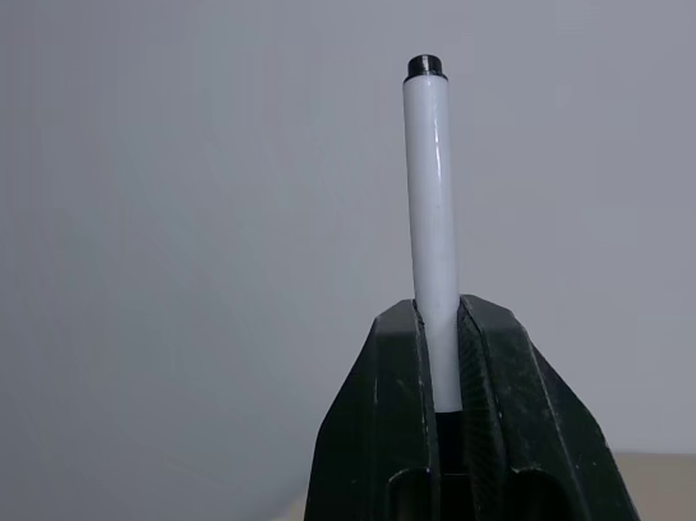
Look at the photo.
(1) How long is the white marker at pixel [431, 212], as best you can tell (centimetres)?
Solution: 6.6
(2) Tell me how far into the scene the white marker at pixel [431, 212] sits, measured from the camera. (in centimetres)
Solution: 9.5
